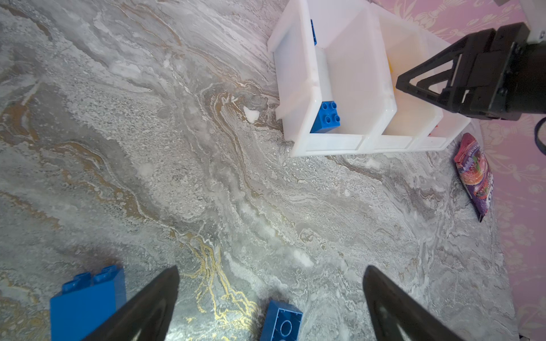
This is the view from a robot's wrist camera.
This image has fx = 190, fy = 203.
Query: Based on the image, should the gripper go right or left to line up with the blue studded plastic brick seen at (283, 316)?
Result: right
Query: The blue lego seen at (90, 299) stays put while the blue studded plastic brick seen at (283, 316) is moved to it. Is that move closer to the camera or farther from the camera?
Result: closer
Query: The blue lego seen at (90, 299) doesn't move. Which way, right or left, does the blue studded plastic brick seen at (283, 316) need to travel in the image to reach it?
Result: left
